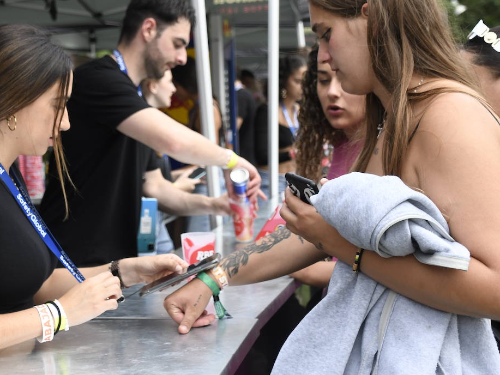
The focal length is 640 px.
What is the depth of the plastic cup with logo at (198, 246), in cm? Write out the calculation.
Opposite edges: (181, 248), (215, 248)
Real span ≈ 12.3 cm
Apparent span = 215 − 181 = 34 px
Depth = focal length × real span / apparent span = 640 × 12.3 / 34 = 231.5 cm
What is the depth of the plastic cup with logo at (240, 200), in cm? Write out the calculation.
Opposite edges: (237, 168), (246, 242)
Real span ≈ 37.5 cm
Apparent span = √((246 − 237)² + (242 − 168)²) = 75 px
Depth = focal length × real span / apparent span = 640 × 37.5 / 75 = 320.0 cm
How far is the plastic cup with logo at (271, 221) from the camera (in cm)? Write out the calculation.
Opposite edges: (280, 207), (254, 240)
Real span ≈ 16.8 cm
Apparent span = √((280 − 254)² + (240 − 207)²) = 42 px
Depth = focal length × real span / apparent span = 640 × 16.8 / 42 = 256.0 cm
